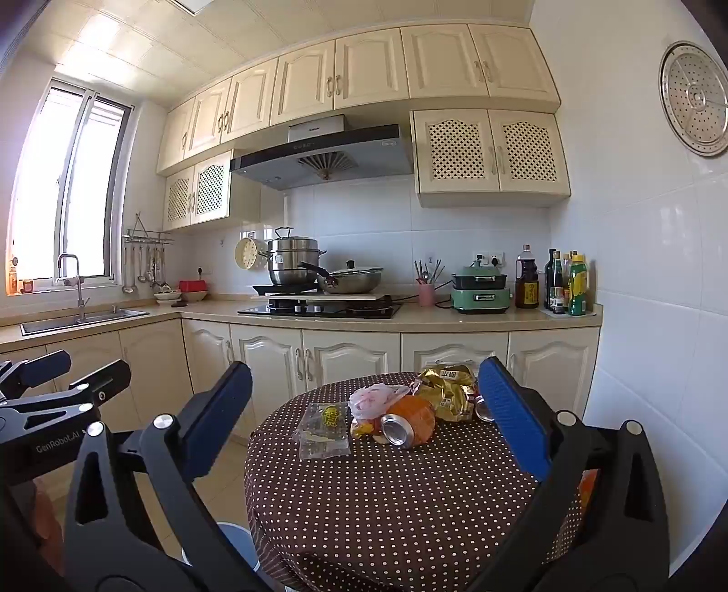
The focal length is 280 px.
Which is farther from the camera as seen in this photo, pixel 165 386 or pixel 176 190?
pixel 176 190

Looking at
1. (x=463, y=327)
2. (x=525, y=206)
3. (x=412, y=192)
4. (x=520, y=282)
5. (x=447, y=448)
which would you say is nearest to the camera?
(x=447, y=448)

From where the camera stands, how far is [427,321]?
1.013 m

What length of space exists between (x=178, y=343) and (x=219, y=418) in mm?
1605

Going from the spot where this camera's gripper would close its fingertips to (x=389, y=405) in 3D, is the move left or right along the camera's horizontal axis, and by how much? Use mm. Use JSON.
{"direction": "right", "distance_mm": 36}

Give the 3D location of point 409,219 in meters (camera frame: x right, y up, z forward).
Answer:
(0.241, 0.339, 1.530)

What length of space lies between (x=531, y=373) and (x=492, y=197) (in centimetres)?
82.5

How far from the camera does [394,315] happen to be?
1144 millimetres

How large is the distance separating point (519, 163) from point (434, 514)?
4.334ft

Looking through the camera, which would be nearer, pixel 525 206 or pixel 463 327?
pixel 463 327

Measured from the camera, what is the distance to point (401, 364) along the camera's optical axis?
1.010 metres

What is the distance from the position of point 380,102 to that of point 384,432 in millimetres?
1286

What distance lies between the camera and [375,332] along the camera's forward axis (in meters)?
1.029

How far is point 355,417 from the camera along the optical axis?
16.13 inches

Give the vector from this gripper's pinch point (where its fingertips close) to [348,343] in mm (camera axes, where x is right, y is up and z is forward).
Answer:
(-67, -204, 931)

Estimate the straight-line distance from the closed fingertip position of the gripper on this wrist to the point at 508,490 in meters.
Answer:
0.319

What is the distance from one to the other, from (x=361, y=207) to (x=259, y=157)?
2.149 feet

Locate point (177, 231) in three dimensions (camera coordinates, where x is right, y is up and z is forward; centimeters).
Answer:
(-142.4, 37.2, 176.1)

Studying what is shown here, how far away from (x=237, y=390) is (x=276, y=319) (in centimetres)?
109.9

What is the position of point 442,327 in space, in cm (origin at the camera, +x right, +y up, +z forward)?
(27.0, -16.5, 96.0)

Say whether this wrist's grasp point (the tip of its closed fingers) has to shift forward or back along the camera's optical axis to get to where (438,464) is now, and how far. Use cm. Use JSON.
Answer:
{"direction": "forward", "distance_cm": 20.6}

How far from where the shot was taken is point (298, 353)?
1124 mm

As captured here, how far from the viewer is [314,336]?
1097 millimetres

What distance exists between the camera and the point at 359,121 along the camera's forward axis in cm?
128.8

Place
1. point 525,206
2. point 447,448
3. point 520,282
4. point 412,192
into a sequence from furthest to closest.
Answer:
point 412,192 → point 525,206 → point 520,282 → point 447,448

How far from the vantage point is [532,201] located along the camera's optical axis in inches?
47.28
